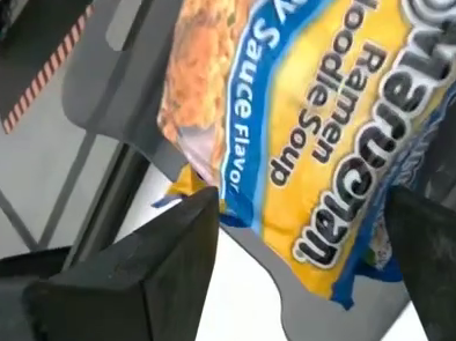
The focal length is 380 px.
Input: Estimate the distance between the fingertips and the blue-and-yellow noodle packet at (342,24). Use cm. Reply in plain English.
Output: Distance from the fingertips to the blue-and-yellow noodle packet at (342,24): 5.2 centimetres.
